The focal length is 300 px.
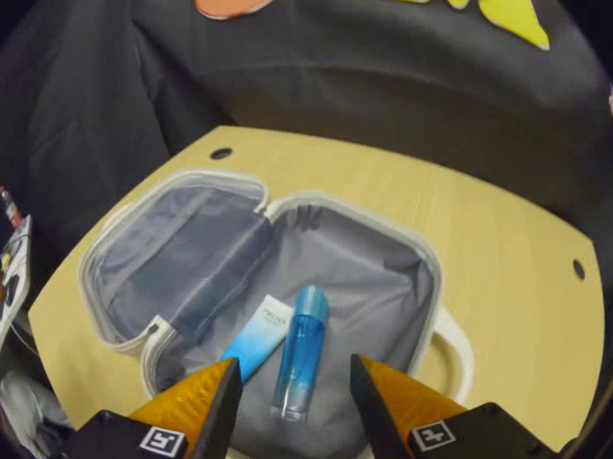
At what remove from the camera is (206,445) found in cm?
6.7

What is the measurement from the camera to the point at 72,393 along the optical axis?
245mm

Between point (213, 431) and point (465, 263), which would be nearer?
point (213, 431)

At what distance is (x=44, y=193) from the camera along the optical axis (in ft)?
2.25

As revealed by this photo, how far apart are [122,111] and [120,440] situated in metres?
0.72

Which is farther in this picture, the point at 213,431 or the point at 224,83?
the point at 224,83

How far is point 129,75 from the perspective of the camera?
0.48 m

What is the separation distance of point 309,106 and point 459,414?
0.61 metres

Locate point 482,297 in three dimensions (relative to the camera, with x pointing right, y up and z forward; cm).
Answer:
(22.5, -9.1, 32.9)

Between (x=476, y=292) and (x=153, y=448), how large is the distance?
38.6cm

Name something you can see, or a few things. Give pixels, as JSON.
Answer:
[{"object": "blue bottle", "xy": [300, 351]}, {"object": "blue-and-white tube", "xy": [259, 344]}, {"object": "white suitcase", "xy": [433, 273]}]

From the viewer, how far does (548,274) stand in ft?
1.11

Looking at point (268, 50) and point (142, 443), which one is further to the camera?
point (268, 50)

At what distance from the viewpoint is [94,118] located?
54.5 cm

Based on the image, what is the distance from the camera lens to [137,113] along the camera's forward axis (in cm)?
55.3

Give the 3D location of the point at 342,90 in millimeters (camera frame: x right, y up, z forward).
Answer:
(74, 315, 539)

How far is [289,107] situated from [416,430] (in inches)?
24.48

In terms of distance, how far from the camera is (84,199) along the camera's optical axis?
2.376ft
